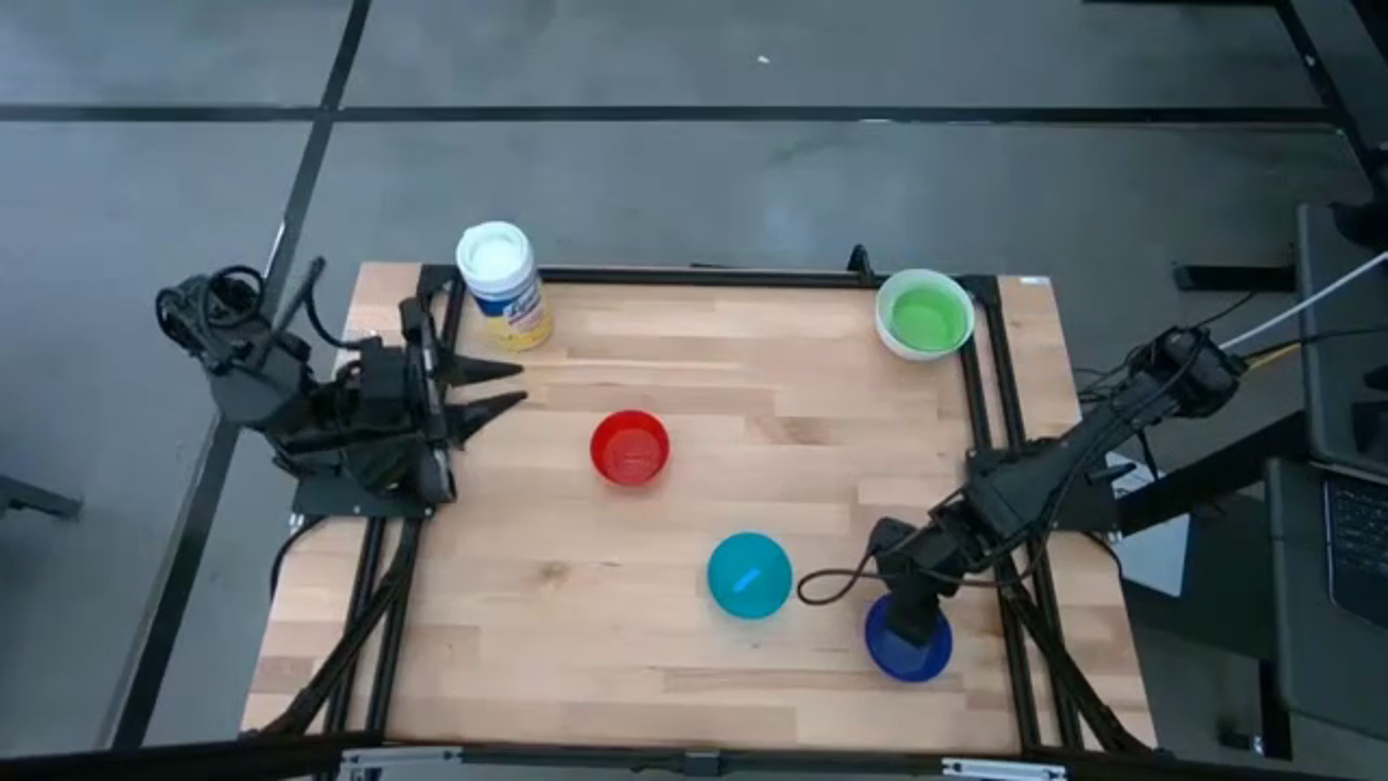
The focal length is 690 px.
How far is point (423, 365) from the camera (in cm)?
61.3
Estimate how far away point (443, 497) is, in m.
0.564
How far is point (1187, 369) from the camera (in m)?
0.699
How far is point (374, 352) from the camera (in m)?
0.535
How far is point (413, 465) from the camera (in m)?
0.566
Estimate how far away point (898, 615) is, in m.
0.805
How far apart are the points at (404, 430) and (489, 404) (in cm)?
7.3
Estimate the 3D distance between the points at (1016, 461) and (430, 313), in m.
0.744
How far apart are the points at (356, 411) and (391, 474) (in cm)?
38.3
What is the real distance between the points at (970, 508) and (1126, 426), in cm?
16.8
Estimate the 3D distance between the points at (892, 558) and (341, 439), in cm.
55.5
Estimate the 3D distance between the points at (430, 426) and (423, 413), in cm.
1.5
